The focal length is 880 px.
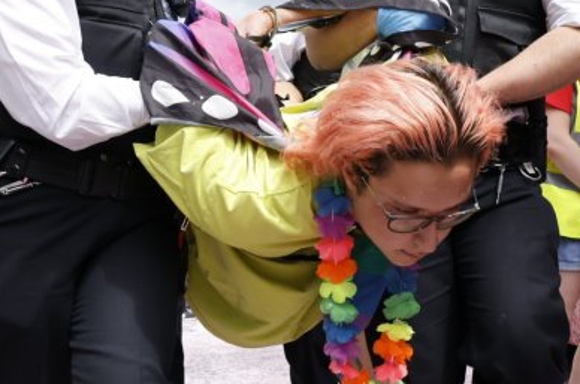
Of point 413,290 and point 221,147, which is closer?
point 221,147

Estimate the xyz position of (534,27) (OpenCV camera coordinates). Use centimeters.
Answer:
(68, -46, 242)

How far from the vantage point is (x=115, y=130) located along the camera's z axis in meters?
1.74

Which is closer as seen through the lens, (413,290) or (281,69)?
(413,290)

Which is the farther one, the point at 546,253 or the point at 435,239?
the point at 546,253

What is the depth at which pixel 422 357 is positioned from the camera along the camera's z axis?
2.15 meters

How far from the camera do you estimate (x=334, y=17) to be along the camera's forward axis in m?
2.18

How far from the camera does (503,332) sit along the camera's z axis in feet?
6.93

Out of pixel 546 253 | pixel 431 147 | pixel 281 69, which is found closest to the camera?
pixel 431 147

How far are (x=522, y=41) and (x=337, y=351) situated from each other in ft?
3.38

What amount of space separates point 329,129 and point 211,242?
1.44 ft

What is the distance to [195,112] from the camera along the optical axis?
1.68 meters

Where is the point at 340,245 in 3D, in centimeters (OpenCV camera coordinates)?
(10, 10, 174)

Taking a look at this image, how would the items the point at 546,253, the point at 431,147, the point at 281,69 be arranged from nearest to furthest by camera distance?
the point at 431,147, the point at 546,253, the point at 281,69

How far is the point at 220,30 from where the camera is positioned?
1881 mm

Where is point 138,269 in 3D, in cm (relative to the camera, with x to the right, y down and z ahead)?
(-32, 16, 190)

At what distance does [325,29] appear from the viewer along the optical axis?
87.6 inches

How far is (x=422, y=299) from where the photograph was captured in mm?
2175

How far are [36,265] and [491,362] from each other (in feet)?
3.50

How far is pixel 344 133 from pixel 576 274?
198cm

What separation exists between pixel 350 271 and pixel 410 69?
1.38 feet

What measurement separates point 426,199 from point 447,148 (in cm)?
10

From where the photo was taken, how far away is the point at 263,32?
232 centimetres
